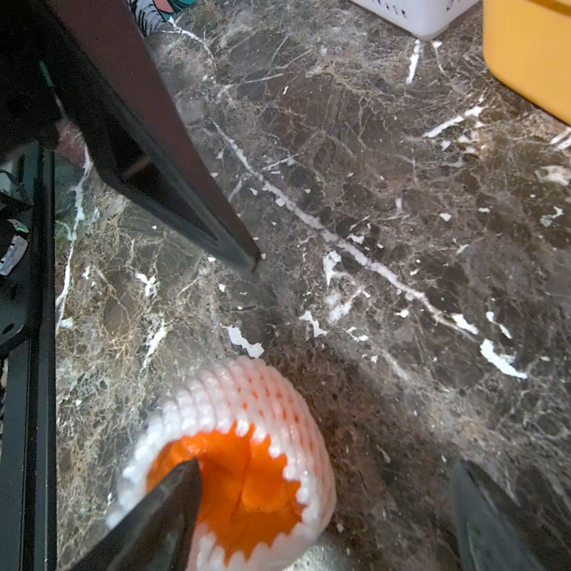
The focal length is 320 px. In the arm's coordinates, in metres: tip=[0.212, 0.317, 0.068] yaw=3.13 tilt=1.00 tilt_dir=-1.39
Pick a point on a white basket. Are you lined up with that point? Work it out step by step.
White basket: at (433, 20)
Where the gripper would land, going straight down: (360, 479)
Error right in the picture ≈ 0.071 m
Error up in the picture ≈ 0.272 m
Picture right, in the arm's axes = (cos(yaw), sin(yaw)) = (cos(3.13), sin(3.13)) = (-1.000, 0.012)
Picture up, in the arm's axes = (-sin(yaw), cos(yaw)) = (-0.012, -1.000)
Move = error right × picture right + error up × picture up = 0.071 × (-1.000, 0.012) + 0.272 × (-0.012, -1.000) = (-0.074, -0.271) m
New position = tip + move = (0.212, 0.317) + (-0.074, -0.271) = (0.138, 0.046) m
Length of the move = √((-0.074)² + (-0.271)²) = 0.281 m
Lined up (within 0.02 m)? 0.281 ≥ 0.02, so no
